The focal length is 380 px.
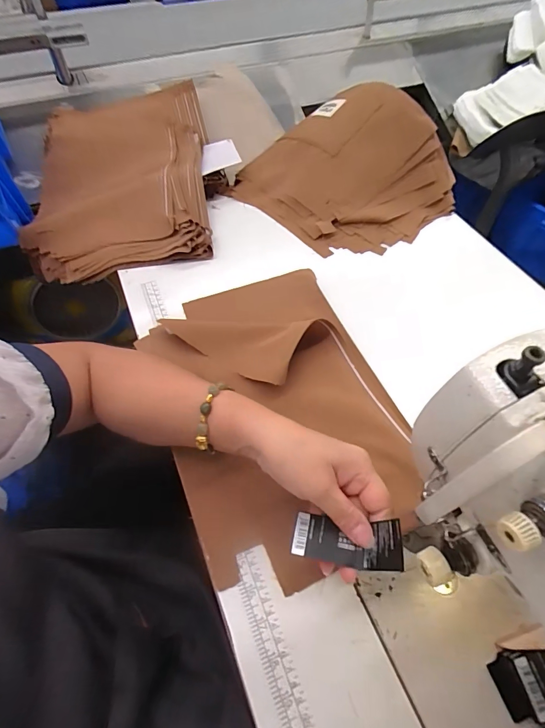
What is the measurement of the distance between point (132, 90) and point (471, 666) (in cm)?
104.7

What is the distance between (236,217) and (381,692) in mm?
604

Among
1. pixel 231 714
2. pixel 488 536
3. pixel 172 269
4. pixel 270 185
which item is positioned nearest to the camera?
pixel 488 536

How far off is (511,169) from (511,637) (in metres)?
1.265

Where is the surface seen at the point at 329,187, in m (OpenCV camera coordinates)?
(0.087, -0.270, 0.588)

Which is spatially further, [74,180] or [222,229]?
[74,180]

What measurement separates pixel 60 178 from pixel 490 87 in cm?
95.3

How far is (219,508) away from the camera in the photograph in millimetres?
370

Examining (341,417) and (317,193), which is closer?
(341,417)

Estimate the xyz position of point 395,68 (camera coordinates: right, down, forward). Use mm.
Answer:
(299, -718, 932)

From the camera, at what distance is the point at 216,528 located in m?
0.360

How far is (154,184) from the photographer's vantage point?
606 millimetres

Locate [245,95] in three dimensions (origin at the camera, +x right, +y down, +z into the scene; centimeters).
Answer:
(-5.7, -57.4, 81.9)

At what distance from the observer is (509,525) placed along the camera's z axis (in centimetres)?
16.0

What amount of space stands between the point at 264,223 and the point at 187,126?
11.44 inches

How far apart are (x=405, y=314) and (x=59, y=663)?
1.912 ft

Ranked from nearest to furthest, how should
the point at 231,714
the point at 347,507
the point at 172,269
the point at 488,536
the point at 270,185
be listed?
the point at 488,536 < the point at 347,507 < the point at 231,714 < the point at 172,269 < the point at 270,185

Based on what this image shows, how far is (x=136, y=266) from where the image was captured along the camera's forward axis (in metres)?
0.553

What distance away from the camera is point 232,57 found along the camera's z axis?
87.5 centimetres

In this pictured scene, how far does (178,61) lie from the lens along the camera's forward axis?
0.851 metres

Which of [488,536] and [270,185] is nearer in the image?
[488,536]

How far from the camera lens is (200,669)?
43.4 centimetres

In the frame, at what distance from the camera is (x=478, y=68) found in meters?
1.002
